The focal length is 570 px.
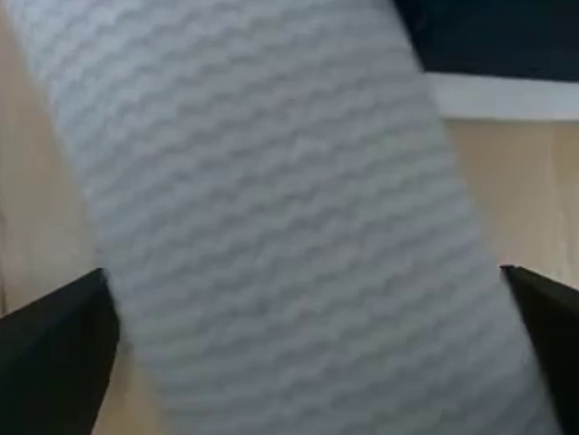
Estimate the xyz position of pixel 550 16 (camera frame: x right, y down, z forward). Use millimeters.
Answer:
(33, -26, 73)

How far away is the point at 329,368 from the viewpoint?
0.07m

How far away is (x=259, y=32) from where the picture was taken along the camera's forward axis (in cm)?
7.1

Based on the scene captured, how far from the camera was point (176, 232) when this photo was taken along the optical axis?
0.07 meters

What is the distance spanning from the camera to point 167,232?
74 mm

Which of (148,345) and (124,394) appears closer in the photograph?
(148,345)

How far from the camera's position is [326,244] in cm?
7.3

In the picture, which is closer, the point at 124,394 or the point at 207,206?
the point at 207,206

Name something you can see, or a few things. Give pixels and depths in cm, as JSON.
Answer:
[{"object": "white gauze roll", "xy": [273, 206], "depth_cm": 7.2}]

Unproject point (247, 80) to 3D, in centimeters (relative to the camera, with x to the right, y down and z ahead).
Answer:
(-0.5, -1.7, 7.1)

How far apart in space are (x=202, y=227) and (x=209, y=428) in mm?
28

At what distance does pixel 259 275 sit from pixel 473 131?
0.244 feet

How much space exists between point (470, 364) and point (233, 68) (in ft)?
0.16

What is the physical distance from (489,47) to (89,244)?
0.258 feet

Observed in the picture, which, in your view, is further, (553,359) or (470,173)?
(470,173)

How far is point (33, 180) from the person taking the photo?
108 mm

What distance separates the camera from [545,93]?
107 millimetres

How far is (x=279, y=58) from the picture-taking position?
0.235 feet
